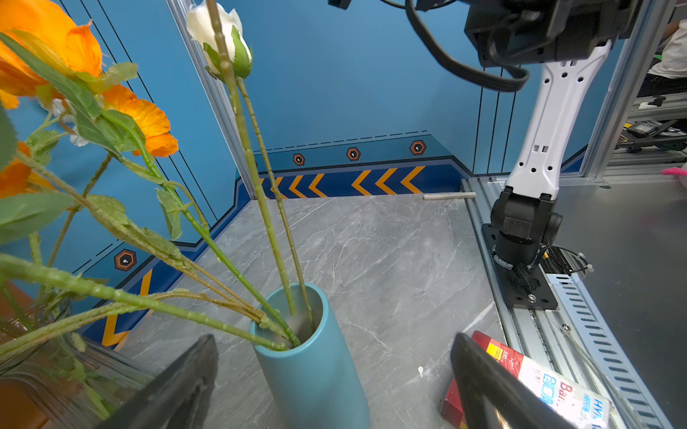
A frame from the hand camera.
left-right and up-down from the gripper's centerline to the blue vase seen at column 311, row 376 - Left by 0.018 m; down by 0.116 m
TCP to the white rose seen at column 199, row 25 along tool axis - 0.197 m
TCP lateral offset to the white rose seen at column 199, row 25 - Left by 0.116 m
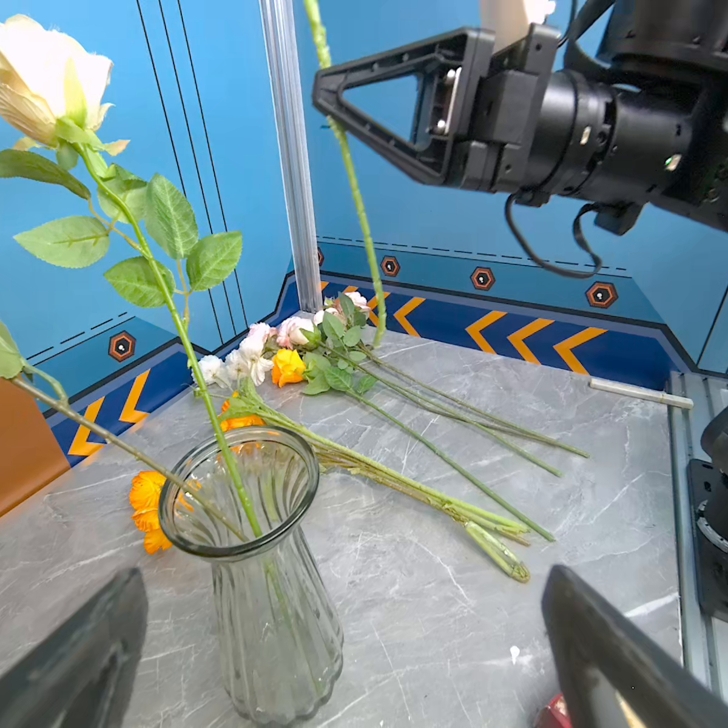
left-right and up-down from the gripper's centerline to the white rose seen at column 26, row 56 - Left by 0.183 m; up by 0.128 m
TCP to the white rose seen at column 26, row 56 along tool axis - 0.228 m
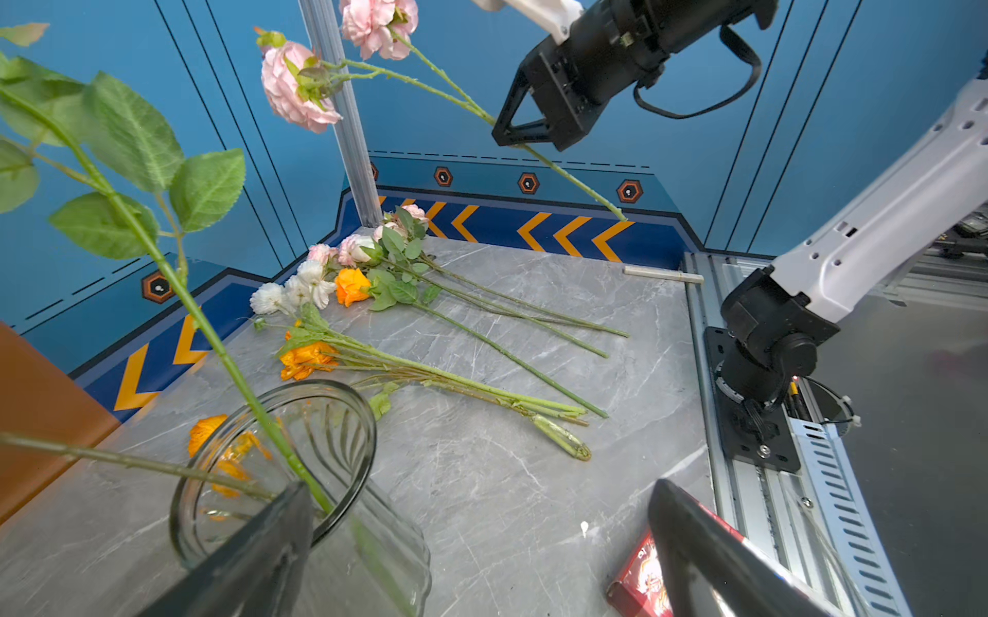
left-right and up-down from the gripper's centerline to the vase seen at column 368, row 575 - Left by 0.070 m; down by 0.158 m
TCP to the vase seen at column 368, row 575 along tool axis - 0.064 m
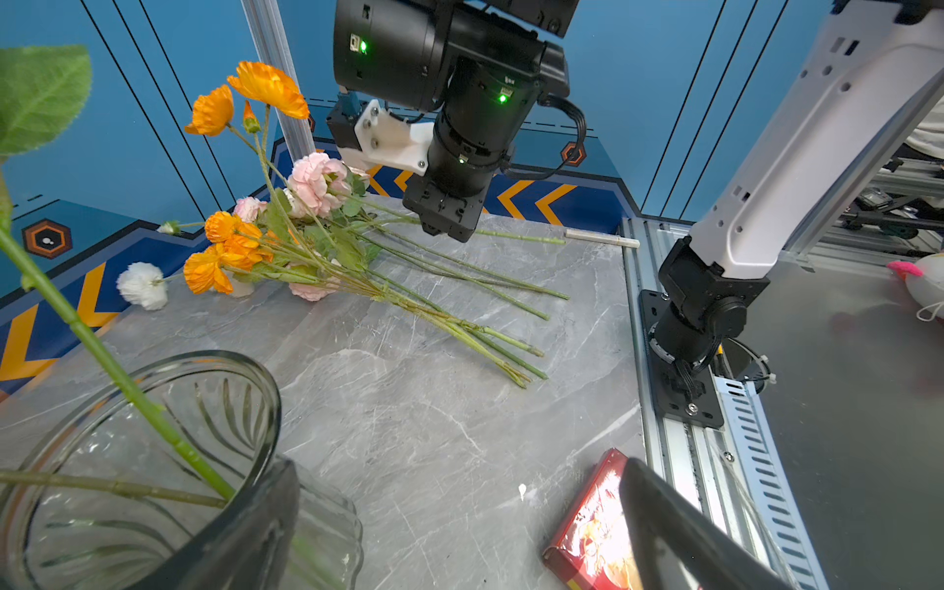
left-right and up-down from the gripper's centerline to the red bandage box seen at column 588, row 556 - Right by 0.101 m; down by 0.198 m
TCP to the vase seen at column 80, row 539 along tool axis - 0.017 m
